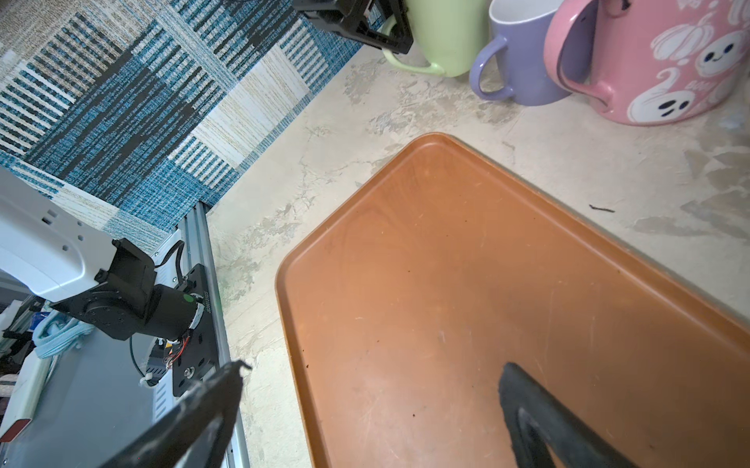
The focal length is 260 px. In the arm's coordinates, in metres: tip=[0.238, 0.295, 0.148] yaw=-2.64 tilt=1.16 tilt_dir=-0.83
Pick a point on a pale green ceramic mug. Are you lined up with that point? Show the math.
Pale green ceramic mug: at (451, 36)
Spot straight below the gripper: (456, 407)
Error right in the image ≈ 0.076 m
Error up in the image ≈ 0.288 m
Image right, in the arm's axes = (cos(yaw), sin(yaw)) = (cos(-2.64), sin(-2.64)) = (-0.877, -0.481)
Image up, in the arm's axes = (-sin(yaw), cos(yaw)) = (0.481, -0.877)
Move = error right × image right + error up × image up = 0.076 × (-0.877, -0.481) + 0.288 × (0.481, -0.877) = (0.072, -0.289) m
New position = tip + move = (0.238, 0.295) + (0.072, -0.289) = (0.310, 0.006) m
Length of the move = √(0.072² + (-0.289)²) = 0.298 m
Lined up (within 0.02 m)? 0.298 ≥ 0.02, so no
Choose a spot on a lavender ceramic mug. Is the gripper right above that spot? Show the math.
Lavender ceramic mug: at (523, 61)
Spot straight below the gripper: (456, 407)
Error right in the image ≈ 0.124 m
Error up in the image ≈ 0.241 m
Image right, in the arm's axes = (cos(yaw), sin(yaw)) = (cos(-2.64), sin(-2.64)) = (-0.877, -0.481)
Image up, in the arm's axes = (-sin(yaw), cos(yaw)) = (0.481, -0.877)
Move = error right × image right + error up × image up = 0.124 × (-0.877, -0.481) + 0.241 × (0.481, -0.877) = (0.007, -0.271) m
New position = tip + move = (0.238, 0.295) + (0.007, -0.271) = (0.245, 0.024) m
Length of the move = √(0.007² + (-0.271)²) = 0.271 m
Lined up (within 0.02 m)? 0.271 ≥ 0.02, so no
